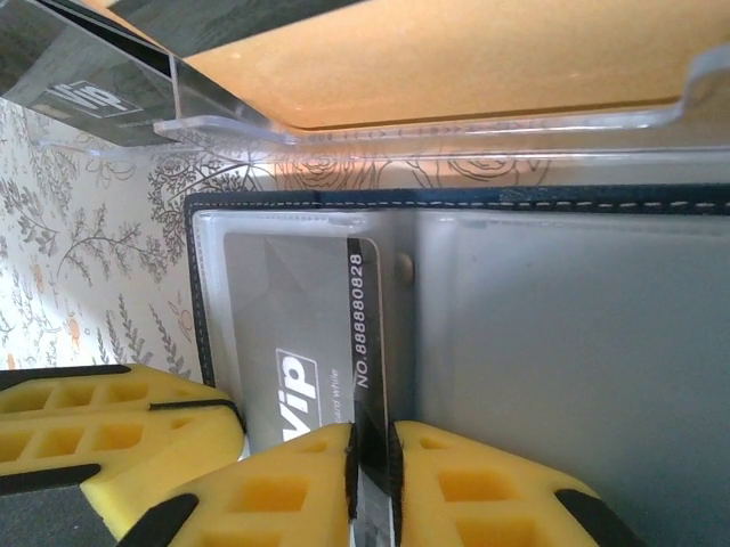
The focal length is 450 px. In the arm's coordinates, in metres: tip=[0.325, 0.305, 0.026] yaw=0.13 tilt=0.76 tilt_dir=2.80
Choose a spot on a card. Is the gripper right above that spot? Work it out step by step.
Card: at (302, 331)
Where the gripper would land: (374, 442)
Error right in the picture ~ -0.018 m
Error up in the picture ~ 0.023 m
Picture right, in the arm's axes = (cos(yaw), sin(yaw)) = (cos(0.13), sin(0.13)) = (0.992, 0.130)
Picture up, in the arm's axes = (-sin(yaw), cos(yaw)) = (-0.130, 0.992)
Move = error right * picture right + error up * picture up = -0.018 * (0.992, 0.130) + 0.023 * (-0.130, 0.992) = (-0.021, 0.020) m
New position = tip + move = (0.325, 0.305) + (-0.021, 0.020) = (0.304, 0.325) m
Distance to move = sqrt((-0.021)**2 + 0.020**2) = 0.029 m
Lined up (within 0.02 m)? 0.029 >= 0.02, so no
